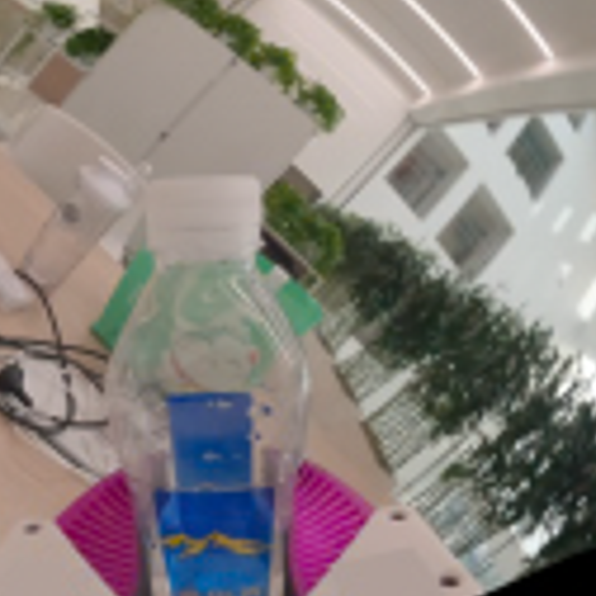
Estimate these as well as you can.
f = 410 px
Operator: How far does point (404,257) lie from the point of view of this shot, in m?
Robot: 4.207 meters
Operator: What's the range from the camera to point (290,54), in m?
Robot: 2.719 meters
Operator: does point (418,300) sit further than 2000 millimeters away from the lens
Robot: Yes
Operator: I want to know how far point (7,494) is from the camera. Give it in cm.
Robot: 24.9 centimeters
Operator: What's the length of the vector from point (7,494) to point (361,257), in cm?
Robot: 474.5 centimeters
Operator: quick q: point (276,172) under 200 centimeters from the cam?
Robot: No
